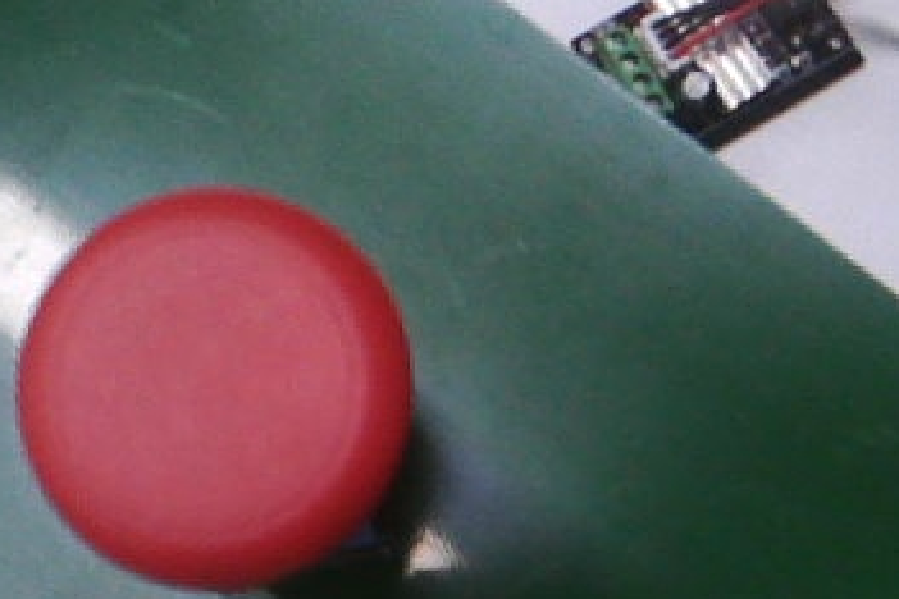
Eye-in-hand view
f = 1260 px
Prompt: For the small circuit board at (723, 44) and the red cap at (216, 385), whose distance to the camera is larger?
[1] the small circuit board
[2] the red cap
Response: [1] the small circuit board

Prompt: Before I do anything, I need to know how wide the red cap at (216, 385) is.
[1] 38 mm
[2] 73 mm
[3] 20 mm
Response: [1] 38 mm

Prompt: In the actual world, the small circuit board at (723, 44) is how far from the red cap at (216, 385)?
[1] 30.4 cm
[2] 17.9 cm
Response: [2] 17.9 cm

